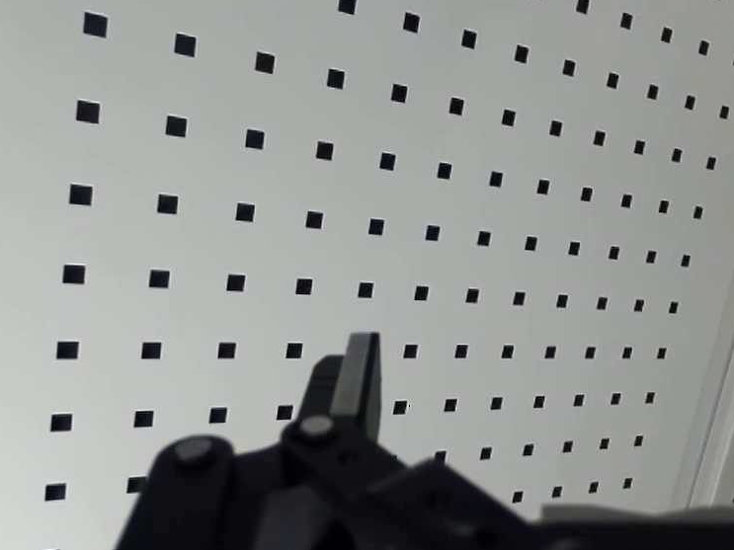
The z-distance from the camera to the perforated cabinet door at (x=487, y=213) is 40.8 cm.
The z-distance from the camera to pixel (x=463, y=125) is 38.7 cm.
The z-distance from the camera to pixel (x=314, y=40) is 34.3 cm.
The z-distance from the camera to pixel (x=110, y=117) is 31.9 cm.
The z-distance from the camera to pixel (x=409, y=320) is 40.5 cm.
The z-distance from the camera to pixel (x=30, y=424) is 34.1 cm.
